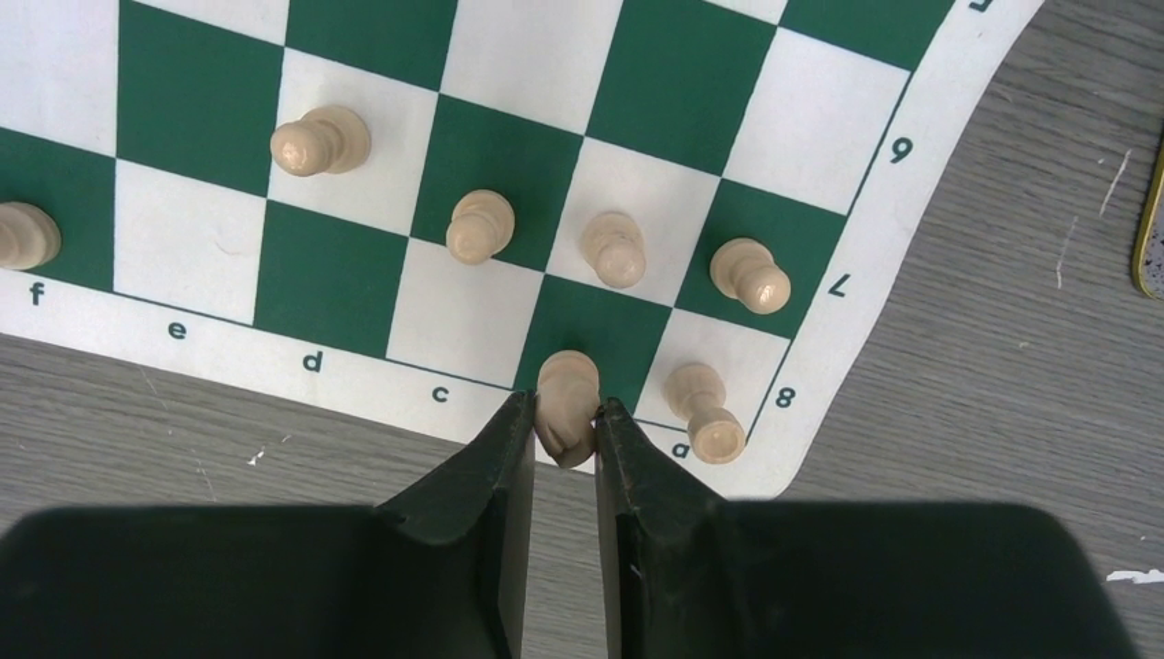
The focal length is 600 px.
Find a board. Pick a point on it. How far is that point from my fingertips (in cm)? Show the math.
Where the fingertips would meet: pixel (562, 409), depth ≈ 14.9 cm
Board: pixel (758, 120), depth ≈ 14.9 cm
Forward = object depth − fingertip depth = 14.9 − 14.9 = 0.0 cm
Right of the fingertips ≈ 4.9 cm
Down from the fingertips ≈ -7.3 cm
Straight-line distance = √(forward² + right² + down²) = √(0.0² + 4.9² + (-7.3)²) = 8.8 cm
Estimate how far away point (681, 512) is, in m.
0.076
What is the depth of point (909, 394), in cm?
18.0
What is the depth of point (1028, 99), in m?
0.150
